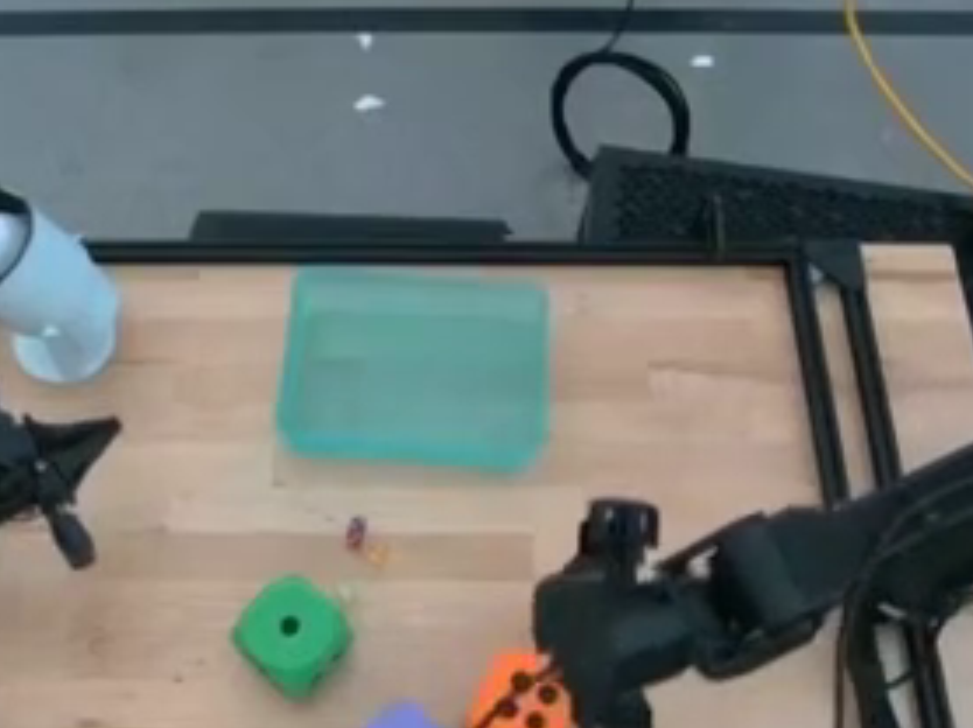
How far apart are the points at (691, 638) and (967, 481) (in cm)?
18.3
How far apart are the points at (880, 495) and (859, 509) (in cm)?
1.5
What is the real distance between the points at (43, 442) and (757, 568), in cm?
56.8
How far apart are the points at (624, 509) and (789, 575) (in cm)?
18.7
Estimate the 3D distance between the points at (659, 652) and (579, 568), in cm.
18.5
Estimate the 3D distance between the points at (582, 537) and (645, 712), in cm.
13.2
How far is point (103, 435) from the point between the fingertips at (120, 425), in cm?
2.2
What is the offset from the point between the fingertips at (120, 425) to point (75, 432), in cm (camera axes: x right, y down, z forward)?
-3.3, 0.6, -2.3
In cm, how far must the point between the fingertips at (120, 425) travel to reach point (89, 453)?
4.2
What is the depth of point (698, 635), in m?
0.679
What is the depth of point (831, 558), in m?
0.650
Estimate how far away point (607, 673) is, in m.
0.674
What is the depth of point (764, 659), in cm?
66.2
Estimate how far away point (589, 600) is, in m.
0.768
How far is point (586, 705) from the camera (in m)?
0.785
